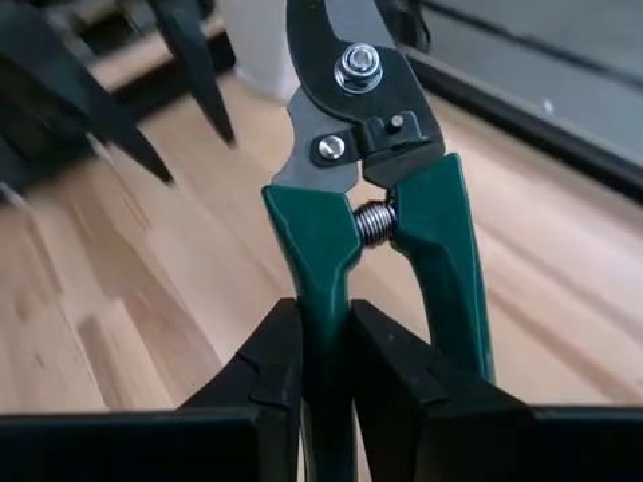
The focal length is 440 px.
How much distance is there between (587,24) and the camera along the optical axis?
74.12 inches

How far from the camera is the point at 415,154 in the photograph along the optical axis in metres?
0.106

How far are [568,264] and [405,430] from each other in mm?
307

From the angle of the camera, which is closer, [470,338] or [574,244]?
[470,338]

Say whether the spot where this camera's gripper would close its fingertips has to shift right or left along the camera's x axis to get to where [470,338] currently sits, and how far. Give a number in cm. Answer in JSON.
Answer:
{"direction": "right", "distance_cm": 3.1}

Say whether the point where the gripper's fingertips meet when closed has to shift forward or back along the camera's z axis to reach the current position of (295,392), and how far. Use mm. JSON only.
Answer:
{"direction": "back", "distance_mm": 42}

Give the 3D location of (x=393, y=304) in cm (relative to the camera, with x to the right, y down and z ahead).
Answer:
(5.2, 4.7, 32.5)

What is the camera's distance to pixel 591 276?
12.44 inches

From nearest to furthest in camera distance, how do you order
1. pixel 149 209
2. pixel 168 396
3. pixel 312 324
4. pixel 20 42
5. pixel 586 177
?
pixel 312 324, pixel 20 42, pixel 168 396, pixel 586 177, pixel 149 209

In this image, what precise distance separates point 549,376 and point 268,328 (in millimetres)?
257

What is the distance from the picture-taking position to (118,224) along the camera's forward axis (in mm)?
416

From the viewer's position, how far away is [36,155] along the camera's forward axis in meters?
0.462

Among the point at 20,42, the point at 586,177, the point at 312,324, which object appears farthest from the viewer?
the point at 586,177

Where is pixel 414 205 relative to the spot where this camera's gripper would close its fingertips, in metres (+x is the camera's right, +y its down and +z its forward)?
(0.019, -0.027, -0.007)

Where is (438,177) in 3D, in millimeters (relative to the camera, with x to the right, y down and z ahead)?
(27, -15, 104)

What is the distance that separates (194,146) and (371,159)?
40.1cm

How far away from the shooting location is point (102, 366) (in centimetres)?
32.7

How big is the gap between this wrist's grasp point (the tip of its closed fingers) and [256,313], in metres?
0.236

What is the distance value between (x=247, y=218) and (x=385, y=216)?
0.996 feet

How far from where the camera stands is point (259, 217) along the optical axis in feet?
1.290

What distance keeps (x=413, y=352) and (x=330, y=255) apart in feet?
0.105

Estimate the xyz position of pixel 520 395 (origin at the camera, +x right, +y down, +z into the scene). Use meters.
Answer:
(0.122, 0.096, 0.277)

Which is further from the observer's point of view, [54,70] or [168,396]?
[168,396]

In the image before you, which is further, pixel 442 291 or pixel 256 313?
pixel 256 313

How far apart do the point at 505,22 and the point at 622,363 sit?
6.906ft

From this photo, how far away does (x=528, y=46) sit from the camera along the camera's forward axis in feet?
6.109

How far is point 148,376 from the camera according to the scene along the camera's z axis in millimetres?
318
